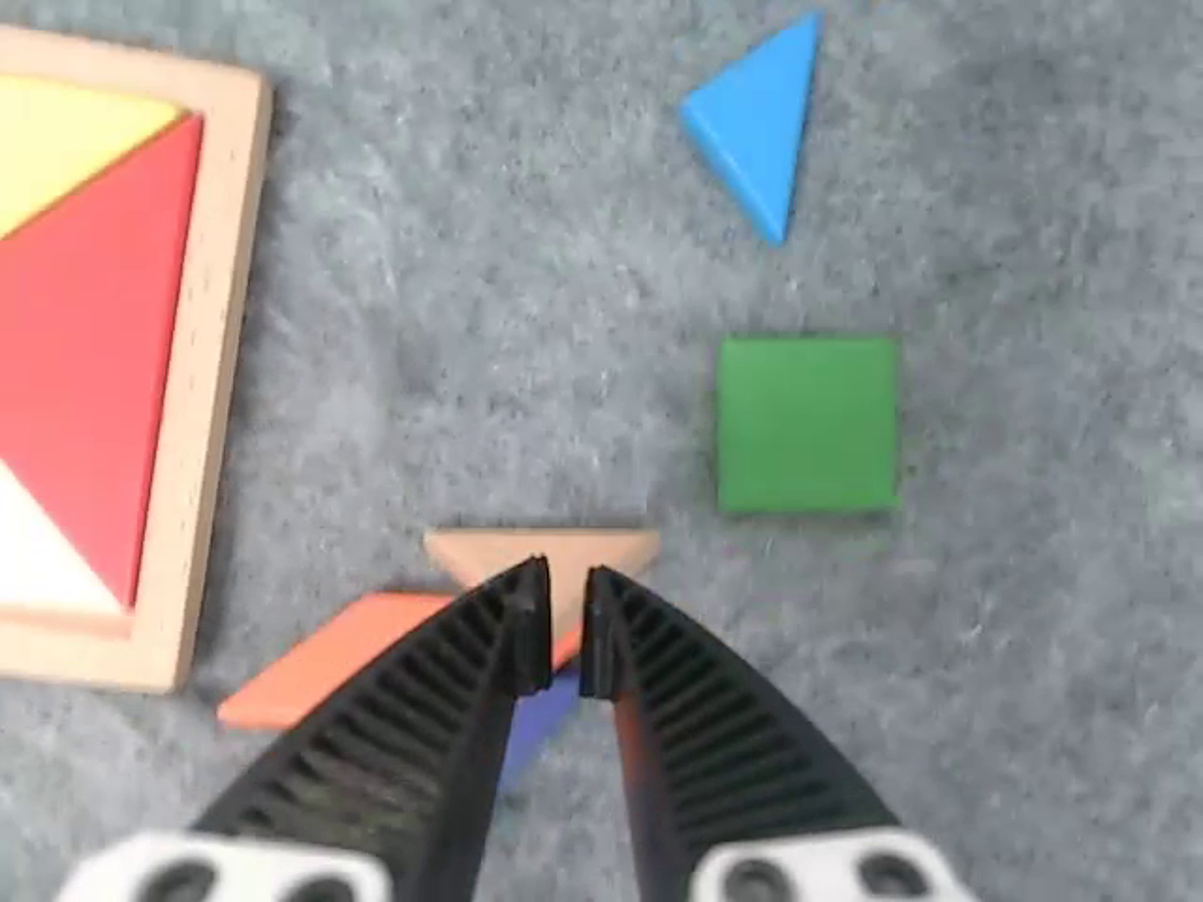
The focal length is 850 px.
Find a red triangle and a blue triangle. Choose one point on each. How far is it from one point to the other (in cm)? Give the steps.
Red triangle: pixel (94, 378), depth ≈ 16.1 cm
Blue triangle: pixel (758, 113), depth ≈ 17.0 cm
Difference in the image plane ≈ 13.7 cm
Depth difference = 17.0 - 16.1 = 0.9 cm
Straight-line distance = √(difference in the image plane² + depth difference²) = √(13.7² + 0.9²) = 13.7 cm
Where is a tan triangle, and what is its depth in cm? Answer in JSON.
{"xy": [493, 551], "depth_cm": 17.5}
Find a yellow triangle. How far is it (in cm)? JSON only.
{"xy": [74, 139], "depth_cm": 16.1}
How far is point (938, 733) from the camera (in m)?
0.182
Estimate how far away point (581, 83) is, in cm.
17.6
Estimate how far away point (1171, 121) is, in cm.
18.4
